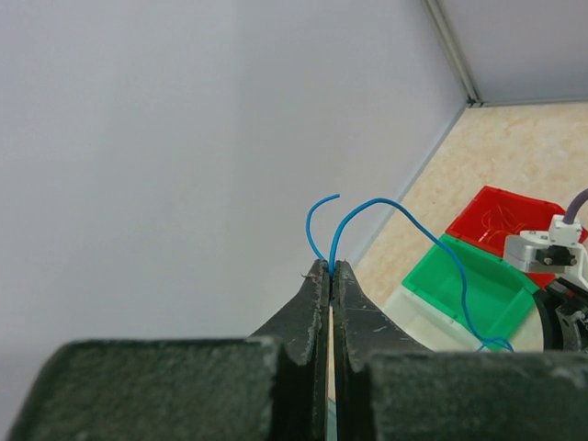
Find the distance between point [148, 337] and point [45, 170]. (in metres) 0.311 m
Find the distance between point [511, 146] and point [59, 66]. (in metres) 0.833 m
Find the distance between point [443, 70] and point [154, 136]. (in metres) 0.729 m
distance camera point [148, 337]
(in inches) 27.7 in
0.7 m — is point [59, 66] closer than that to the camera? yep
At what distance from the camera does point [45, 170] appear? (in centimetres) 58.7 cm
